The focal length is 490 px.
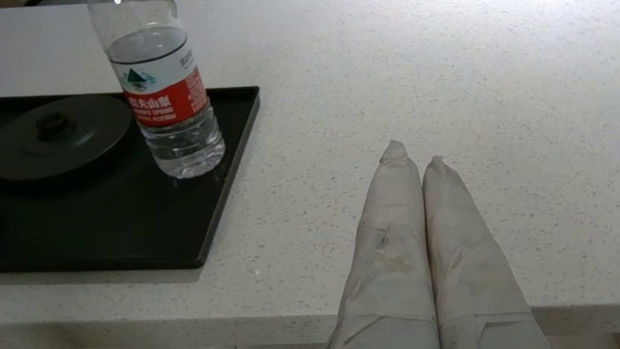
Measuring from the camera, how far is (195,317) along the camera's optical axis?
355 mm

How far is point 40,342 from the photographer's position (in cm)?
38.7

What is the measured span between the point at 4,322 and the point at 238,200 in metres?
0.192

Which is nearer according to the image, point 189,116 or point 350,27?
point 189,116

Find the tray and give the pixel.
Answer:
(116,225)

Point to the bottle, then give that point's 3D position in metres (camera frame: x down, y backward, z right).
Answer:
[162, 79], at (-0.073, -0.409, -0.113)

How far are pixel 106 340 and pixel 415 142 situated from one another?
1.007 ft

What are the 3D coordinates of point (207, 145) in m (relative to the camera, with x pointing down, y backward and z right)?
(-0.025, -0.460, -0.091)

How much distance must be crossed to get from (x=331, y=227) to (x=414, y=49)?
11.98 inches

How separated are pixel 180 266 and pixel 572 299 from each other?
0.289 metres

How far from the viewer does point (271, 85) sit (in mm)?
583

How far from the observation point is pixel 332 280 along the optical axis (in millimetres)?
357

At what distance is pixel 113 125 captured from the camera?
1.735 feet

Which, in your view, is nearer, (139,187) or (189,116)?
(189,116)

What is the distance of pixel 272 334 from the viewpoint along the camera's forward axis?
1.156 feet

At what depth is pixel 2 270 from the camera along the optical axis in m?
0.415

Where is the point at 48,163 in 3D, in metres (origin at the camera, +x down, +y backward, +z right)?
(-0.008, -0.494, -0.242)

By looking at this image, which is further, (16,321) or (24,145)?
(24,145)

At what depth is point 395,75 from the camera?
0.562 metres
